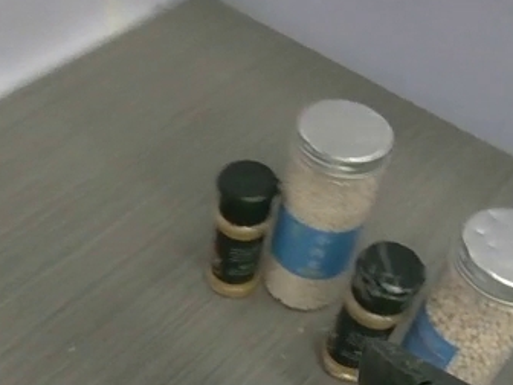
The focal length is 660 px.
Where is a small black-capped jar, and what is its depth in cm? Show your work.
Position in the image: (390, 268)
Edges: (345, 296), (394, 326)
Size in pixels = sqrt((394 - 345)^2 + (326 - 296)^2) = 57 px
Actual size ≈ 3.5 cm
Distance = focal length * actual size / size in pixels = 660 * 3.5 / 57 = 40.5 cm
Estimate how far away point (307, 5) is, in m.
0.719
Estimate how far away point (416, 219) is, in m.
0.556
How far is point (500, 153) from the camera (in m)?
0.610
